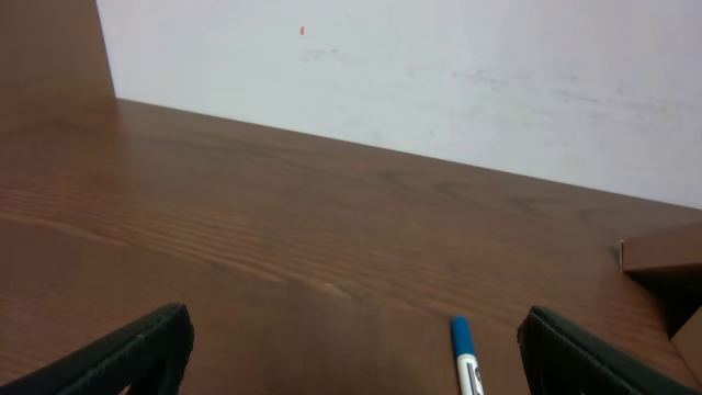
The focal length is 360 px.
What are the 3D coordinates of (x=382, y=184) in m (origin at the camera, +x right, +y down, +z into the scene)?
(0.041, -0.020, 0.518)

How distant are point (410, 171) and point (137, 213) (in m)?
0.377

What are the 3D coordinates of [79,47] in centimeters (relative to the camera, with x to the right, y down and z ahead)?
(-45.9, -25.2, 58.9)

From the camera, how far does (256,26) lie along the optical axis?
0.570 meters

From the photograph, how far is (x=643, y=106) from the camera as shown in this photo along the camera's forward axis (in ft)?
1.726

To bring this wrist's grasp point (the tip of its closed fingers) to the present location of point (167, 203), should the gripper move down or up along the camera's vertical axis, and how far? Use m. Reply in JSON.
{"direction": "up", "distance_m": 0.028}

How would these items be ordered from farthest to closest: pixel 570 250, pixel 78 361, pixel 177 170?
pixel 177 170 > pixel 570 250 > pixel 78 361

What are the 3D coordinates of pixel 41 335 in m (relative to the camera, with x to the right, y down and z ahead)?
(-0.226, 0.099, 0.255)

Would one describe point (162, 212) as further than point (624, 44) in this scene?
No

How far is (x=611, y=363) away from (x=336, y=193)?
0.423 m

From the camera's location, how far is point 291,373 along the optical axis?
0.834 ft

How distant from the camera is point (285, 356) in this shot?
266 millimetres

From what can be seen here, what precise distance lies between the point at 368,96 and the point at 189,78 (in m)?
0.325

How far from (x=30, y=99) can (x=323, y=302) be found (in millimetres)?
572

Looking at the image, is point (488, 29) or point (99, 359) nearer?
point (99, 359)

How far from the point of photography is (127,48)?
2.060 feet

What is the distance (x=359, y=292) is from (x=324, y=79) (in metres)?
0.390

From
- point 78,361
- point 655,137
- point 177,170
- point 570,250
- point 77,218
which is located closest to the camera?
point 78,361

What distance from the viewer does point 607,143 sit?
0.561 m

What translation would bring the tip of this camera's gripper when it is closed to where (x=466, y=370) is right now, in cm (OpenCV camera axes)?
(8.3, 9.2, 16.4)

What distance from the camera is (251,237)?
38.1cm

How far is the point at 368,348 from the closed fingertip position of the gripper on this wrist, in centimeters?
20.4

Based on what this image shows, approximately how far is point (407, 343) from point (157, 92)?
0.637 metres

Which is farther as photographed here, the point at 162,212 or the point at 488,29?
the point at 488,29

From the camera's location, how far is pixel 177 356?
0.298 feet

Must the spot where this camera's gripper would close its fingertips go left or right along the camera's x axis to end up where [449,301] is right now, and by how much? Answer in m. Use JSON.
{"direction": "right", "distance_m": 0.091}

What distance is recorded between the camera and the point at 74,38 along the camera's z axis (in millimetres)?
578
